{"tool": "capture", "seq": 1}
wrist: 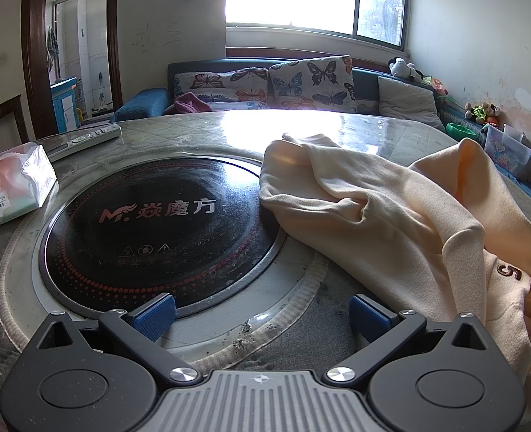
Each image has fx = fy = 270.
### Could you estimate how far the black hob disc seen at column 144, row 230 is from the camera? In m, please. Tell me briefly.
Approximately 0.215 m.

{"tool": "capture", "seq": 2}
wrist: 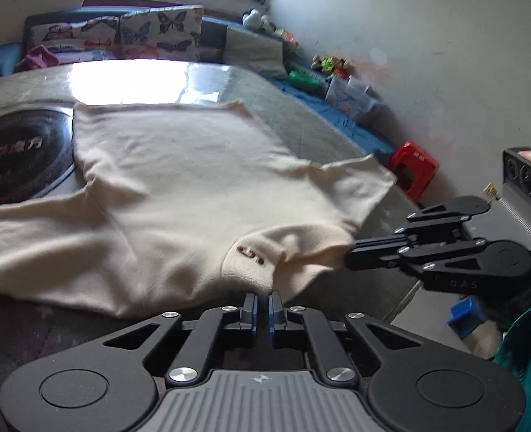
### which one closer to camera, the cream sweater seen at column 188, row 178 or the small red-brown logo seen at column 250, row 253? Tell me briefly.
That would be the small red-brown logo.

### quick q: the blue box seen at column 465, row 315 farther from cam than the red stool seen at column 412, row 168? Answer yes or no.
no

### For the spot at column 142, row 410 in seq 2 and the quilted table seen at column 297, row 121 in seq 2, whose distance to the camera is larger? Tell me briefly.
The quilted table seen at column 297, row 121 in seq 2, by depth.

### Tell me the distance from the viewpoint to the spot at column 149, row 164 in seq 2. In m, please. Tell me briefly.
Its depth is about 0.267 m.

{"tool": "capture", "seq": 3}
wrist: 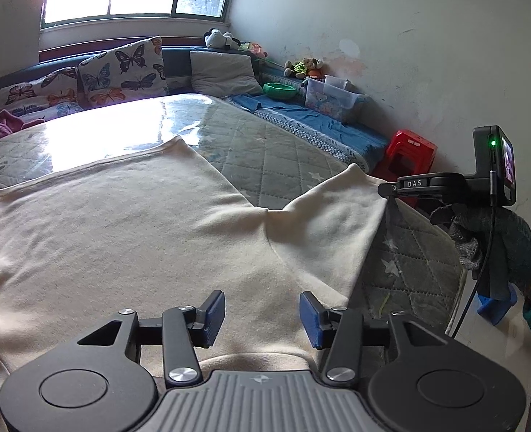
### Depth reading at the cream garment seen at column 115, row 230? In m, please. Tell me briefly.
The depth is 0.217 m.

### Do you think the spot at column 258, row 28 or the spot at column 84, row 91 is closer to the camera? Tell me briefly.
Should be the spot at column 84, row 91.

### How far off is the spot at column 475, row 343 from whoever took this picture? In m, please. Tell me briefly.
That's 0.991 m.

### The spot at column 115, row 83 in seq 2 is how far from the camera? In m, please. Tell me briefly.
Depth: 0.407 m.

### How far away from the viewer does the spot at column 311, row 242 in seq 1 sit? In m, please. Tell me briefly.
Roughly 0.198 m from the viewpoint.

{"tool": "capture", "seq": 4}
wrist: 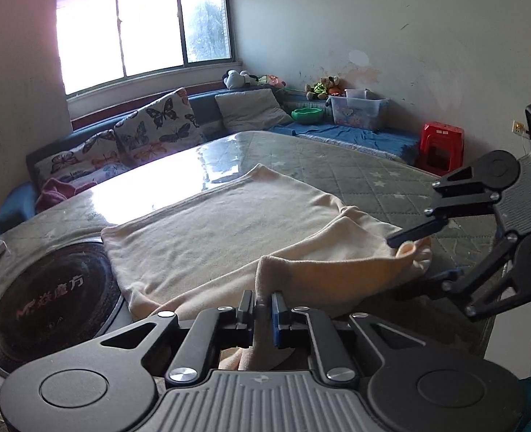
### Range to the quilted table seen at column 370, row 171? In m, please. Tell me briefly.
About 0.459 m.

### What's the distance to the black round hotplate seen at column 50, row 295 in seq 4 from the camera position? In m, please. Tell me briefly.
Looks like 0.246 m.

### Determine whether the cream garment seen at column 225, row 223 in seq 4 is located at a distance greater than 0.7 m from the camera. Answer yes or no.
no

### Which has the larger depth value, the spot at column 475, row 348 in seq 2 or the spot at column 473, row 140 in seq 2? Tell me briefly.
The spot at column 473, row 140 in seq 2 is further.

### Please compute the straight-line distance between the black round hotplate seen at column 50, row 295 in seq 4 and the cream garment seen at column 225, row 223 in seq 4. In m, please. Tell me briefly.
It comes to 0.247 m.

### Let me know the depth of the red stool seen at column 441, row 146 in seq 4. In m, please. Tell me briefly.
The red stool seen at column 441, row 146 in seq 4 sits about 1.518 m away.

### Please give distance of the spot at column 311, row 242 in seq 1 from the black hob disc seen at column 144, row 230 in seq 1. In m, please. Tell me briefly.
I'd say 0.138 m.

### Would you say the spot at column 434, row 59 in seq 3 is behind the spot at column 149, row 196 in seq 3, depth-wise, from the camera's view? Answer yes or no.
yes

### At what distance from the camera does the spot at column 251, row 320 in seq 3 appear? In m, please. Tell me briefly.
It's 0.176 m away.

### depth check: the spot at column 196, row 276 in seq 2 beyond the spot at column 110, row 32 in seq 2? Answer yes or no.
no

